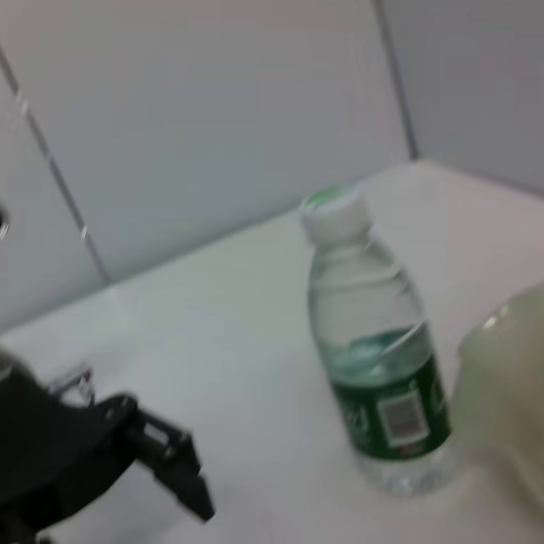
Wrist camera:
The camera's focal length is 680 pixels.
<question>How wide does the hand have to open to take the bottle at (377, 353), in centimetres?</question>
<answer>My estimate is 5.6 cm.</answer>
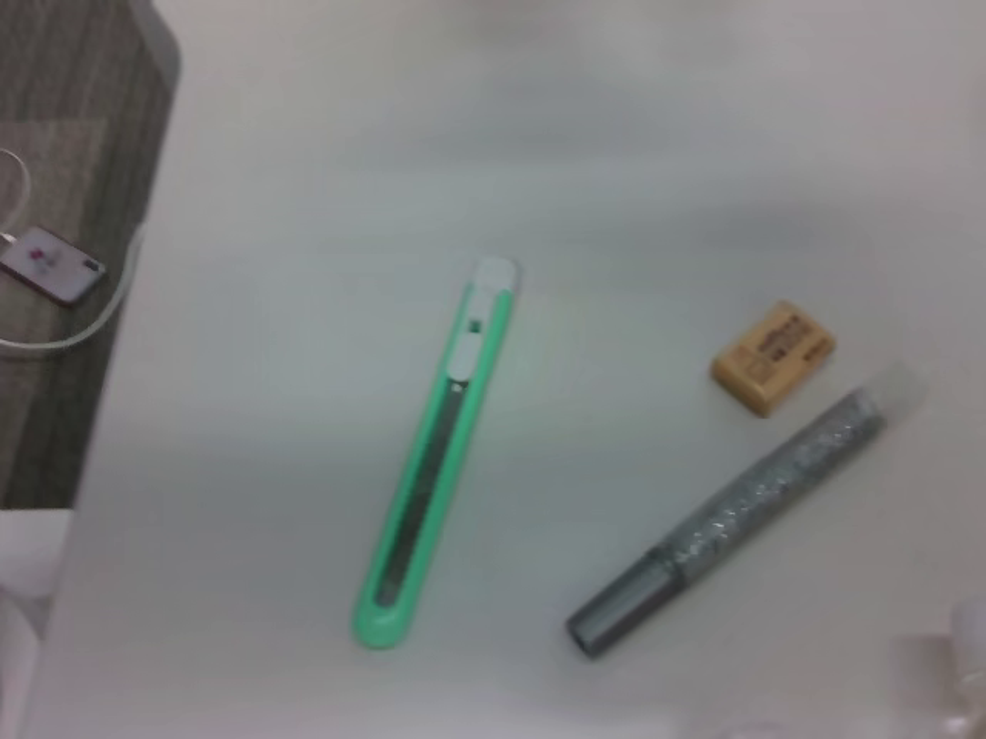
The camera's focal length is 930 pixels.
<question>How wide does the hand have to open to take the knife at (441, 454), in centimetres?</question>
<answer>My estimate is 1.6 cm.</answer>
